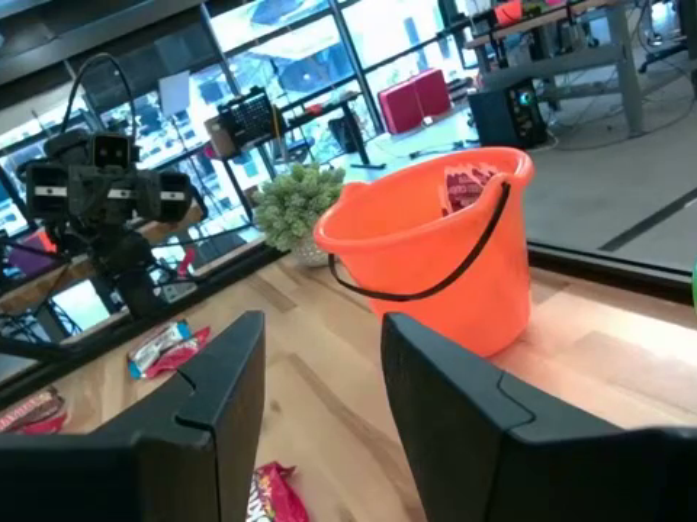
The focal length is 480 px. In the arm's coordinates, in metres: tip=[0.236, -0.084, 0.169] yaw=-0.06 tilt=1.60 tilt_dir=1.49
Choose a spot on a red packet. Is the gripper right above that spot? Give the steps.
Red packet: at (269, 492)
Going straight down, the gripper lands: below the image
Gap right in the image ≈ -0.095 m
Gap up in the image ≈ 0.146 m
Image right, in the arm's axes = (cos(yaw), sin(yaw)) = (cos(-0.06), sin(-0.06)) = (0.998, -0.060)
Image up, in the arm's axes = (-sin(yaw), cos(yaw)) = (0.060, 0.998)
Move = gap right * image right + gap up * image up = -0.095 * (0.998, -0.060) + 0.146 * (0.060, 0.998) = (-0.086, 0.151) m
Goal = tip + move = (0.236, -0.084) + (-0.086, 0.151) = (0.150, 0.067) m
Length of the move = sqrt((-0.086)^2 + 0.151^2) = 0.174 m
Lined up (within 0.02 m)? 0.174 >= 0.02, so no
